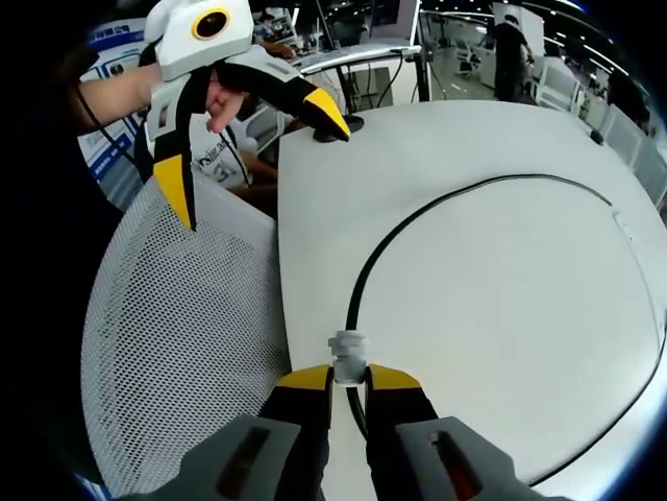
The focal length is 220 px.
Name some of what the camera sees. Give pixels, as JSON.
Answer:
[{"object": "cable", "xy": [360, 283]}, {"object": "white mesh chair", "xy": [178, 334]}]

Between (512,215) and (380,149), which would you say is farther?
(380,149)

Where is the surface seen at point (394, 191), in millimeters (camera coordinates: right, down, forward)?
(67, -86, 265)

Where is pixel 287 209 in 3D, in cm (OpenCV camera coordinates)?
(-7.5, -6.9, 29.2)

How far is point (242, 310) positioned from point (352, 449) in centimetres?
17.1

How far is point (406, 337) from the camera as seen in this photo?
0.175 m

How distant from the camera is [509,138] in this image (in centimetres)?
29.2

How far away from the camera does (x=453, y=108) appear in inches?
14.96

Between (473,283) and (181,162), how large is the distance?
255 mm

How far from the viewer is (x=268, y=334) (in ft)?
0.720

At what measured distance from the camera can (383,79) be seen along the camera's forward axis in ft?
4.927

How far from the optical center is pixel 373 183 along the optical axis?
281 millimetres

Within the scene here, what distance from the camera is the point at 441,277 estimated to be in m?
0.195

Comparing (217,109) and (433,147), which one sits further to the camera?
(433,147)

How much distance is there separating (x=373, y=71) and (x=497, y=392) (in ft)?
8.211

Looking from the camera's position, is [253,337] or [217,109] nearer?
[217,109]

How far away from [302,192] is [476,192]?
24.0 cm

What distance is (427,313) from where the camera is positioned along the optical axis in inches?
7.12
